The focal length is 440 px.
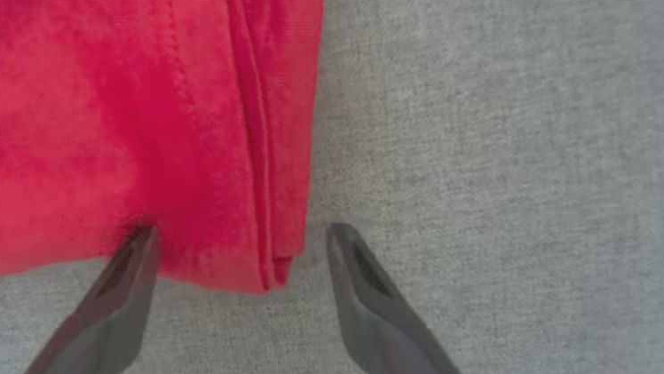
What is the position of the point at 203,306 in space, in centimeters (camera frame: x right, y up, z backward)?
(-3.3, -3.0, -10.6)

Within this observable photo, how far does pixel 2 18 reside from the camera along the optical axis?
94 millimetres

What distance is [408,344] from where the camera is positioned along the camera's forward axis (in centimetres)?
7.4

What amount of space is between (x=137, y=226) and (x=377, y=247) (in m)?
0.060

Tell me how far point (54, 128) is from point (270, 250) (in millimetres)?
63

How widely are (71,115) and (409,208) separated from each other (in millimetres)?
85

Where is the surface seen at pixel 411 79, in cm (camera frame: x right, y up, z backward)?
(1.7, 2.4, -10.3)

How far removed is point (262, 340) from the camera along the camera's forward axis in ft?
0.353

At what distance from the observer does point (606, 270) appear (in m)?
0.108

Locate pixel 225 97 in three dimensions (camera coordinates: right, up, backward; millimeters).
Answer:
(-24, 21, -99)

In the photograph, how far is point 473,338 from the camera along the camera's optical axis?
4.27 inches

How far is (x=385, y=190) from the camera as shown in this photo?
0.104 meters

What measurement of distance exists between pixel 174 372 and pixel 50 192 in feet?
0.188

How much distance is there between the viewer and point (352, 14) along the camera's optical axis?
102 millimetres

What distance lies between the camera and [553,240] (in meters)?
0.107

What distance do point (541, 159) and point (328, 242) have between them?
51 mm

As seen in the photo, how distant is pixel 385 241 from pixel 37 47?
0.096 m

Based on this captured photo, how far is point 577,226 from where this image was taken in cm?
10.7
